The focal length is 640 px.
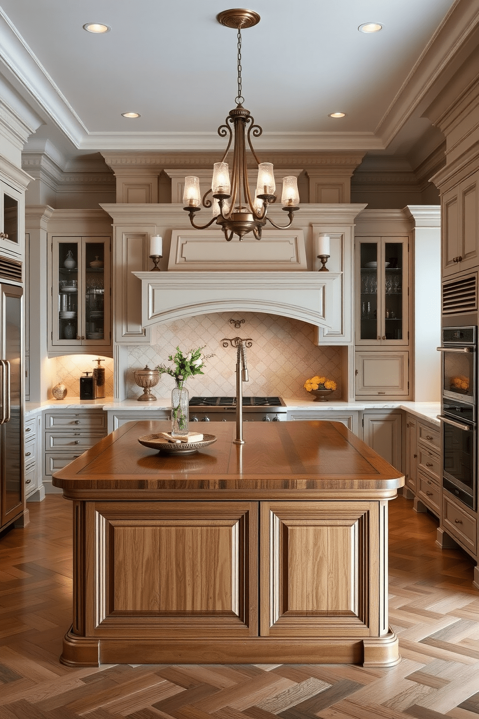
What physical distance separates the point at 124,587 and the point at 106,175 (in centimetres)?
458

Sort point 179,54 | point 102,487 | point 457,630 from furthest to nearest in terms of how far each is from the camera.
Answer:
point 179,54, point 457,630, point 102,487

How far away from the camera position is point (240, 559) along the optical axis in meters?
2.71

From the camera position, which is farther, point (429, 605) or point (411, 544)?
point (411, 544)

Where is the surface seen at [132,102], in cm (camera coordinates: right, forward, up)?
(-80, 480, 193)

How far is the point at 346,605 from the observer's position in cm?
269

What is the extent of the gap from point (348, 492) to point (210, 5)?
265 centimetres

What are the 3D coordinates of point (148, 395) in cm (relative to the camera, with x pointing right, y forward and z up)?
(-84, 589, -34)

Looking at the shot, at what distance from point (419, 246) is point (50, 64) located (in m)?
3.40

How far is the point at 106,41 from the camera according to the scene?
3.86 meters

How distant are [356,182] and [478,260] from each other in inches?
115

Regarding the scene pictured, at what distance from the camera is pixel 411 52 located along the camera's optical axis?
3.94 m

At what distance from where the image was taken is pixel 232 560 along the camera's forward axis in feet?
8.86

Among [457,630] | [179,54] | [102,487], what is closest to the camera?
[102,487]

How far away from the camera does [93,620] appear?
8.80 ft

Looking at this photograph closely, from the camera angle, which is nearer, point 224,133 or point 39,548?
point 224,133

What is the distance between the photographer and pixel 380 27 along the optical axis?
3.66m

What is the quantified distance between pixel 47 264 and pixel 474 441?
4.11 meters

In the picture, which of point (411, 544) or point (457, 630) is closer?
point (457, 630)

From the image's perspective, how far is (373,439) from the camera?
5652 mm

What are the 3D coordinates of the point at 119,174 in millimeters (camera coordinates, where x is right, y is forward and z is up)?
(-1104, 5887, 1704)

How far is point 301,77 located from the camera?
4355mm

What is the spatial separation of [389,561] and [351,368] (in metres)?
2.19
